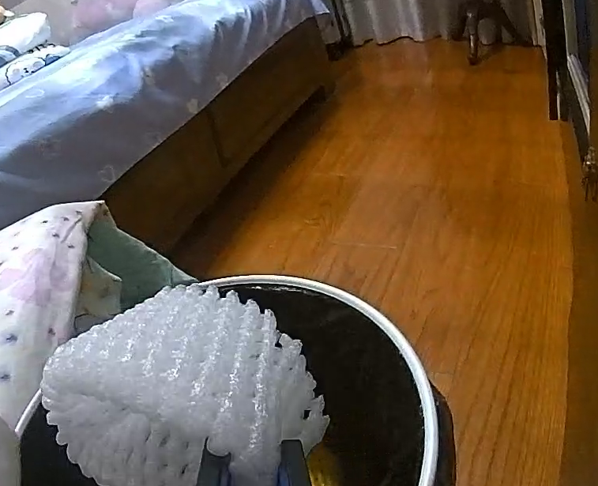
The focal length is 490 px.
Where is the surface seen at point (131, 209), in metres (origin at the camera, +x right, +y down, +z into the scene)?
(-0.321, -0.072, 0.906)

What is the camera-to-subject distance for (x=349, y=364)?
22.4cm

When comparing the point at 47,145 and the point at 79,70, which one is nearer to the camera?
the point at 47,145

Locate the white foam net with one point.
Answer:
(182,386)

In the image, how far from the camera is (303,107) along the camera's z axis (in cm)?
164.8

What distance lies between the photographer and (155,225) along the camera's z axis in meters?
0.975

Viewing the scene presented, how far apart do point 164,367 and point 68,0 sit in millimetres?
2357

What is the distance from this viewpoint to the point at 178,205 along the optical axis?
3.389ft

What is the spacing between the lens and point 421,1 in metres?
2.017

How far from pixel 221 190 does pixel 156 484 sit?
1.096 m

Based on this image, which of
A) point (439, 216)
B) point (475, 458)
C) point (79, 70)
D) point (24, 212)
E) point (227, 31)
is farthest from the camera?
point (227, 31)

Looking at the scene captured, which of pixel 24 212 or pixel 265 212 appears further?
pixel 265 212

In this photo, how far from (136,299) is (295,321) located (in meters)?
0.231

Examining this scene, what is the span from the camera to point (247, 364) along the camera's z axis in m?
0.134

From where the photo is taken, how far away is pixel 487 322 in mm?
728

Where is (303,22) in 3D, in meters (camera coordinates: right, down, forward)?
(0.031, -0.735, 1.503)

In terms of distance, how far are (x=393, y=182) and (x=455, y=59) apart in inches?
38.16

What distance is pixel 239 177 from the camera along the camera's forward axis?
4.353 ft
